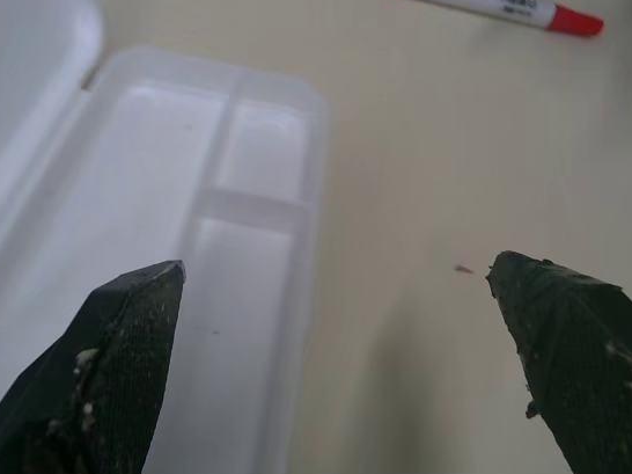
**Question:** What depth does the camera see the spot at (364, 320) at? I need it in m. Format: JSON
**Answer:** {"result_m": 0.146}

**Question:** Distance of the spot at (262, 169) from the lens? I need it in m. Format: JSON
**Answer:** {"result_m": 0.174}

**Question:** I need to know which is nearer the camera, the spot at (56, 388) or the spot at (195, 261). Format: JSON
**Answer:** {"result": "spot at (56, 388)"}

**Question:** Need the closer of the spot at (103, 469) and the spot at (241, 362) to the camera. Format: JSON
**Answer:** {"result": "spot at (103, 469)"}

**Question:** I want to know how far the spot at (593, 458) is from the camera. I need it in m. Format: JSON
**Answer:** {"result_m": 0.070}

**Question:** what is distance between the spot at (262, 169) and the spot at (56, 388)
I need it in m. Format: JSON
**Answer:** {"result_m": 0.125}

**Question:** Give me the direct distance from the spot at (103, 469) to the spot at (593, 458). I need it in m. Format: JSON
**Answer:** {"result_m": 0.071}

